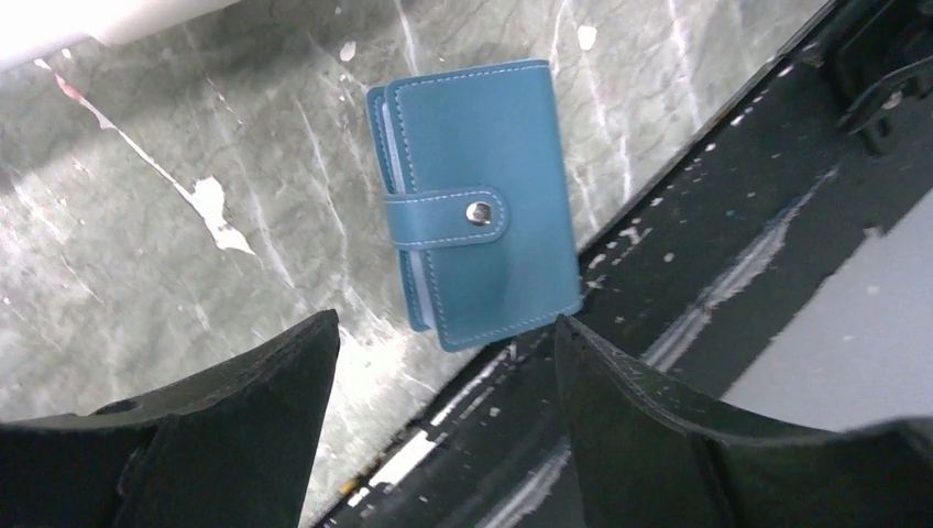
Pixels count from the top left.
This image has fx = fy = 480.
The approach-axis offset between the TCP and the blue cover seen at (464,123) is 7.3 cm.
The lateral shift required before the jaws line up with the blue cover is 0.5 cm right.
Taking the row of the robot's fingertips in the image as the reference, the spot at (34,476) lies below it.
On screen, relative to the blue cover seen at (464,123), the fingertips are lower.
